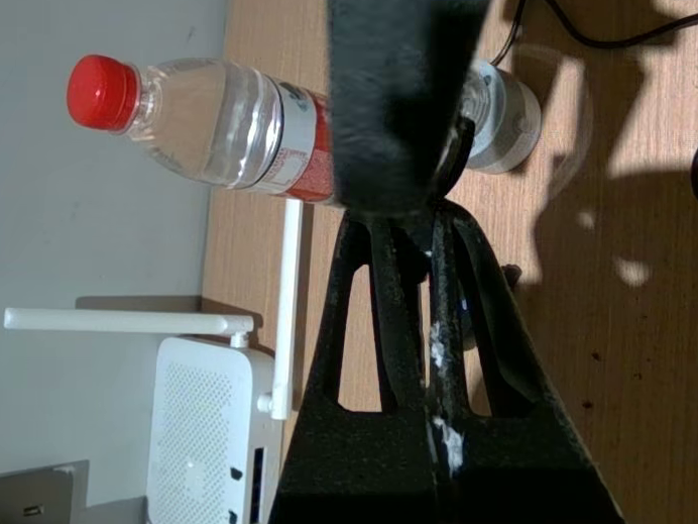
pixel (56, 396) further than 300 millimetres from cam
Yep
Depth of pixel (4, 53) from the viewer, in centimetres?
About 45.4 centimetres
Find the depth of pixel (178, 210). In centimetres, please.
About 56.6 centimetres
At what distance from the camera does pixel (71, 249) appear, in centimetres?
About 49.7 centimetres
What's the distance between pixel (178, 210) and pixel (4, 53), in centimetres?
About 17.9 centimetres
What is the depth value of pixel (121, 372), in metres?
About 0.535 metres
